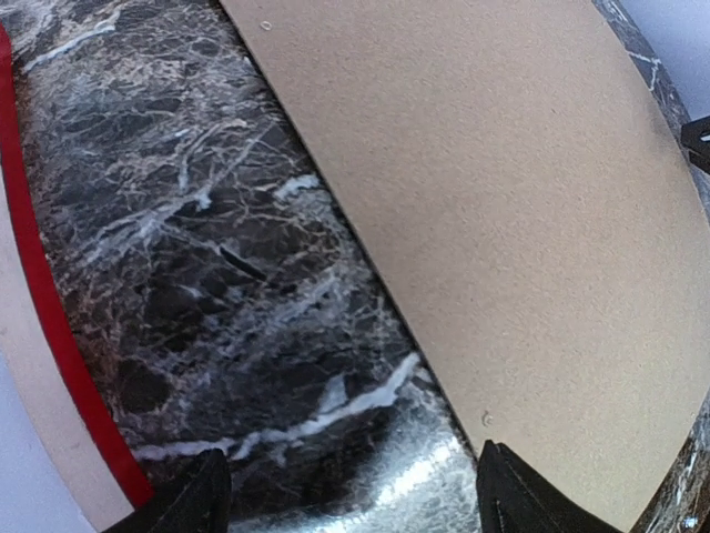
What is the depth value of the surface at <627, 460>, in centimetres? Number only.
15.1
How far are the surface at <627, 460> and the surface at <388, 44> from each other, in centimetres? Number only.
24.4
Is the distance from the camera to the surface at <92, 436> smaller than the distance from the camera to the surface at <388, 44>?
Yes.
